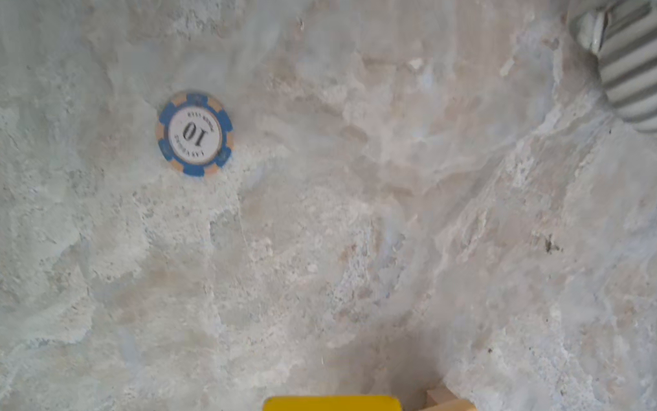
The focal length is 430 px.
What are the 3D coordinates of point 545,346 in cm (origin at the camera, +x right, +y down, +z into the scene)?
(13.9, 8.6, 26.7)

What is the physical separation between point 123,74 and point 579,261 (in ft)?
0.933

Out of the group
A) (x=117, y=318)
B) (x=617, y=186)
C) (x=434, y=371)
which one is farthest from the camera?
(x=617, y=186)

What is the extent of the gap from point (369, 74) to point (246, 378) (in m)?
0.177

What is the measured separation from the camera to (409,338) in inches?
10.11

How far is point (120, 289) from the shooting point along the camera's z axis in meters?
0.239

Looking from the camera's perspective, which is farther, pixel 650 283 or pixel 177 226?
pixel 650 283

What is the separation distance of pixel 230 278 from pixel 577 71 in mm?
234

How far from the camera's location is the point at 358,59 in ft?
0.860

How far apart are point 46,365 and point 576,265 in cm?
32.0

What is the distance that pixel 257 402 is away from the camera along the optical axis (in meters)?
0.243

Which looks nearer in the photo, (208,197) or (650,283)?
(208,197)

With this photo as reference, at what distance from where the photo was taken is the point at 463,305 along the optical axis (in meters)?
0.262

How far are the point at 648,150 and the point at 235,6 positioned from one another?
0.847 feet

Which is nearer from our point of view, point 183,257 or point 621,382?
point 183,257

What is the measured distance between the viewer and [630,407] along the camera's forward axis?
10.74 inches

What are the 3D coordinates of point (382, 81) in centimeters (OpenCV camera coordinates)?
(3.0, -6.2, 26.3)

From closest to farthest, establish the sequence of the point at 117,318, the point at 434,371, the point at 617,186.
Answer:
1. the point at 117,318
2. the point at 434,371
3. the point at 617,186

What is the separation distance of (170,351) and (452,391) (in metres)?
0.171

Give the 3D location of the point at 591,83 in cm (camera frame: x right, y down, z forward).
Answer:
(15.7, -6.4, 27.9)

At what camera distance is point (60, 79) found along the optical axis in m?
0.243

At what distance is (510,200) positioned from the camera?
0.882 ft

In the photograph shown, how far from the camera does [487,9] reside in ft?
0.894
